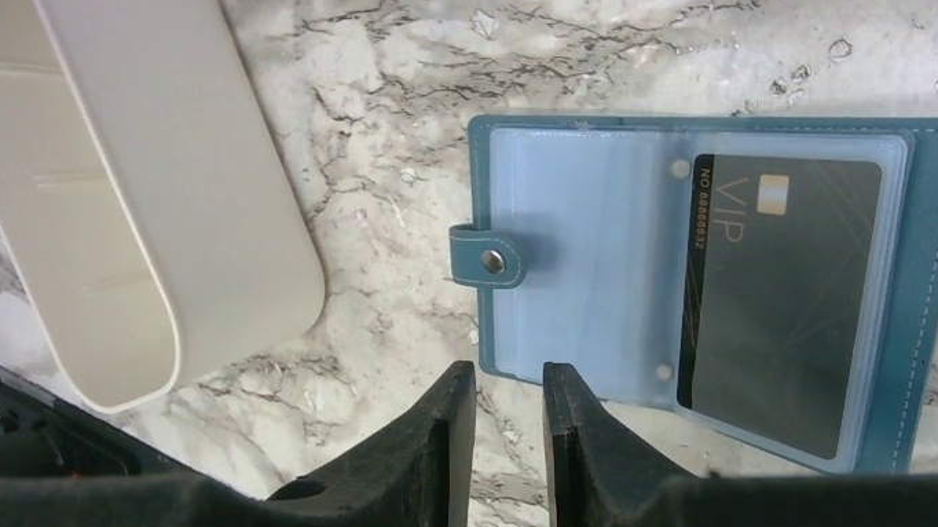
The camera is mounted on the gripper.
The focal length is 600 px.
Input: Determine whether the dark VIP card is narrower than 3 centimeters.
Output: no
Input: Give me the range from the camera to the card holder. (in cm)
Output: around 21.1 centimeters
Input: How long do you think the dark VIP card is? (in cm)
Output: around 8.5 centimeters
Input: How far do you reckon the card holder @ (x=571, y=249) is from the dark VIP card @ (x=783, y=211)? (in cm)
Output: around 7.2 centimeters
